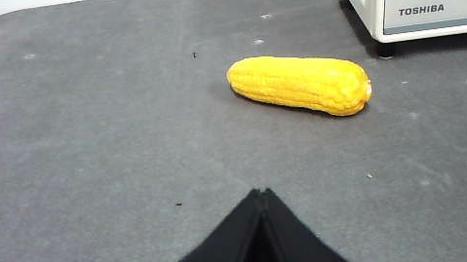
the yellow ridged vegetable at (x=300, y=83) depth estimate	367 mm.
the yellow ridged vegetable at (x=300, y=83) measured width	43 mm.
